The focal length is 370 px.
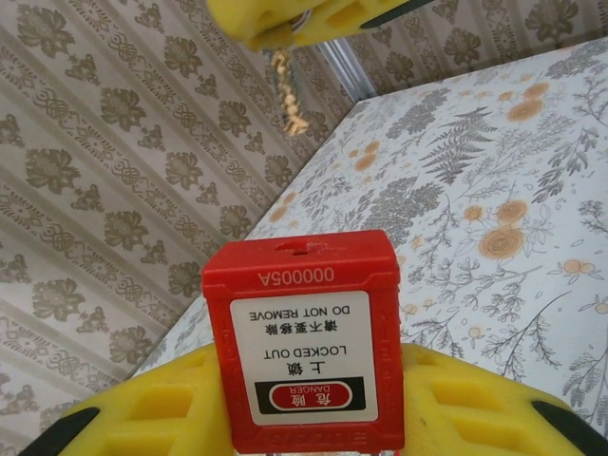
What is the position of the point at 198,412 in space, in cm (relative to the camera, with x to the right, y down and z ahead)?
(-1.9, 3.2, 6.4)

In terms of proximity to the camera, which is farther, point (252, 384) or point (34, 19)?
point (34, 19)

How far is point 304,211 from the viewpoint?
627 mm

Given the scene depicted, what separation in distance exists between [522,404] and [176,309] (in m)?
0.67

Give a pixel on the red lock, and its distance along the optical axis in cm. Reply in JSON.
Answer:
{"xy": [310, 341], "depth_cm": 7.4}

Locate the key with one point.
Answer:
(285,89)

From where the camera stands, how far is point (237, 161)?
0.71m

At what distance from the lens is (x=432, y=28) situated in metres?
0.66

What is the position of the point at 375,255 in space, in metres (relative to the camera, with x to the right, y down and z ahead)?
(0.013, 0.005, 0.072)

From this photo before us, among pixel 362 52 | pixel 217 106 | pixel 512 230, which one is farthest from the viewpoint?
pixel 362 52

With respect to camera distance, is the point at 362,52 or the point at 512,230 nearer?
the point at 512,230

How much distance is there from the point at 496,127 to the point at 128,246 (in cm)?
58.1

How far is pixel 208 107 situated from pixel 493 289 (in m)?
0.56

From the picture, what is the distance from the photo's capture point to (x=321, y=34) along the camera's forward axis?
10.5 centimetres

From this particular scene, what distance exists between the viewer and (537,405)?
0.205ft

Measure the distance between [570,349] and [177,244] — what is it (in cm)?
58.1

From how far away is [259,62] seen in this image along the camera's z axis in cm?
72.5

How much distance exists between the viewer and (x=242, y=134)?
28.16 inches

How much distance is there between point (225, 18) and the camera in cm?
9.6
